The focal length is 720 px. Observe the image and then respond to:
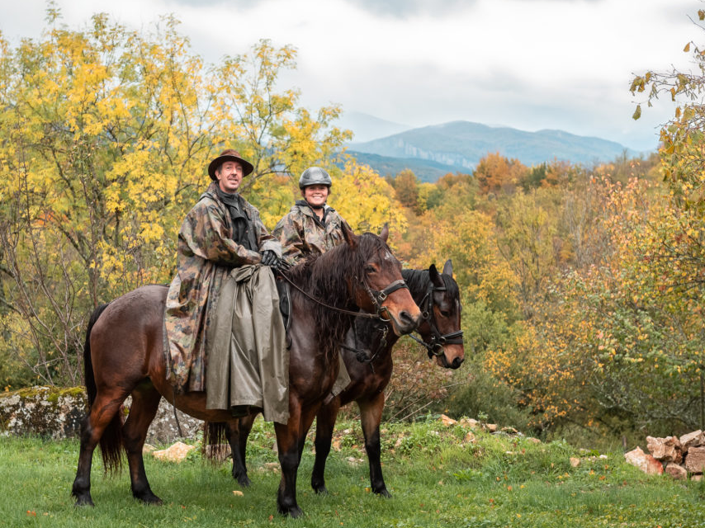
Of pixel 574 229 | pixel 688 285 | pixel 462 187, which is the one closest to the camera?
pixel 688 285

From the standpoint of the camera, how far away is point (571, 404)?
2327 centimetres

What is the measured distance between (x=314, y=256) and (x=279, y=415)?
169 cm

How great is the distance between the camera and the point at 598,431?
22799 millimetres

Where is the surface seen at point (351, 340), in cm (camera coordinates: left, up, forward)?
(1, -75, 711)

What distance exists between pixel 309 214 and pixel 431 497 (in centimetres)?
324

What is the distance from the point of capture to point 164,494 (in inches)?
277

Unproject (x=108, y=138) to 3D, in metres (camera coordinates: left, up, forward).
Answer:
(6.36, 3.28, 18.53)

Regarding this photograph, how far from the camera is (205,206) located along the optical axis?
249 inches

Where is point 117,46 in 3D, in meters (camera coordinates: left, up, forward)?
(6.73, 6.24, 20.35)

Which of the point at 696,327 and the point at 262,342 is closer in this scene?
the point at 262,342

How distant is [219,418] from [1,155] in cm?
1403

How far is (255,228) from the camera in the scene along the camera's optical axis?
6.84 metres

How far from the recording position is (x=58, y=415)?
9678 millimetres

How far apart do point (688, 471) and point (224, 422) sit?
558 centimetres

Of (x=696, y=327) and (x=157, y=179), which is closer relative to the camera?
(x=157, y=179)

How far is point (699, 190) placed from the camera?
5.43m

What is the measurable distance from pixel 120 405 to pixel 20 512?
1.16m

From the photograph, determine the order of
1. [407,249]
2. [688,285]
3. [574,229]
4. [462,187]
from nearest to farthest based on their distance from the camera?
[688,285] → [574,229] → [407,249] → [462,187]

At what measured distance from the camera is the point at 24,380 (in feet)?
46.2

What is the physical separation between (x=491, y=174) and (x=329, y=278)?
73351 millimetres

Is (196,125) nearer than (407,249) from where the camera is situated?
Yes

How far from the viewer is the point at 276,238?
7776mm
